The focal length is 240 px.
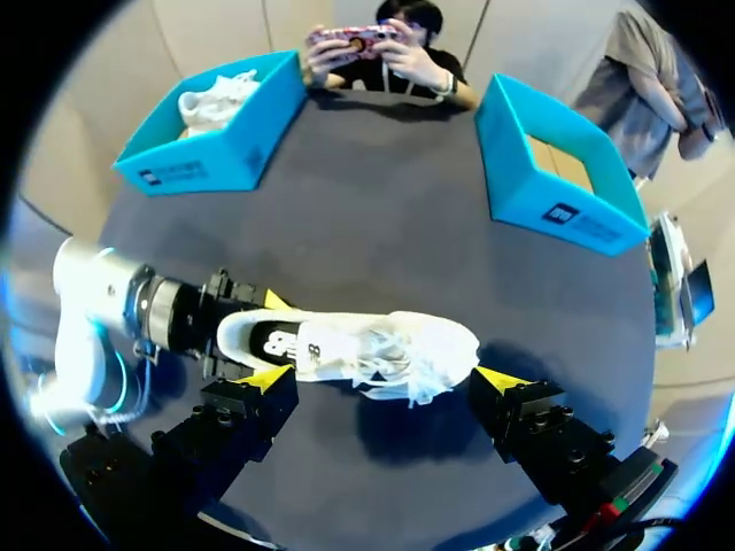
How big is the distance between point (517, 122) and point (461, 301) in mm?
291

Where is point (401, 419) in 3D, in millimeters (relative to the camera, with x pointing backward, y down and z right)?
(-286, 183, 23)

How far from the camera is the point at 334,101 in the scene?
42.8 centimetres

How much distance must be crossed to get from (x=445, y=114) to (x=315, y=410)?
61.9 centimetres

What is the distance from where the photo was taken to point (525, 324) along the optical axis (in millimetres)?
331

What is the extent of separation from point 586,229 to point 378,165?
40.0cm

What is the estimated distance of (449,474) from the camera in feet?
0.87

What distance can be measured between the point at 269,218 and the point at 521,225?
425 millimetres

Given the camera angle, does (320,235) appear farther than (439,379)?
Yes

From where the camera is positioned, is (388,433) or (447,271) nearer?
(388,433)

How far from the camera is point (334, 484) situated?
25.2 centimetres

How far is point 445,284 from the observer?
1.105 ft

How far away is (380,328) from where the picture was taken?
0.23 metres

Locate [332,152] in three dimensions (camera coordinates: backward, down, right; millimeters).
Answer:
(-384, -235, -93)

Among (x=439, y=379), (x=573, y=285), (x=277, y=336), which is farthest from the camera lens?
(x=573, y=285)

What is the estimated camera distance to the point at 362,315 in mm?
238

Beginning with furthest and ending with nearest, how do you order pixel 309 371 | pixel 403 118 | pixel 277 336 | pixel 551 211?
pixel 403 118
pixel 551 211
pixel 277 336
pixel 309 371

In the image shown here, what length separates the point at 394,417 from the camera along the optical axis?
286mm

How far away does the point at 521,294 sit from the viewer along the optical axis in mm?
342

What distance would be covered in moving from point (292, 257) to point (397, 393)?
232 mm

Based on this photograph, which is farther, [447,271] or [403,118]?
[403,118]

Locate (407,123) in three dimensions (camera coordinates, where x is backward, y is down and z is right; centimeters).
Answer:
(-41.9, -32.7, 4.8)

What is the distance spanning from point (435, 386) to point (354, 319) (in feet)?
0.36
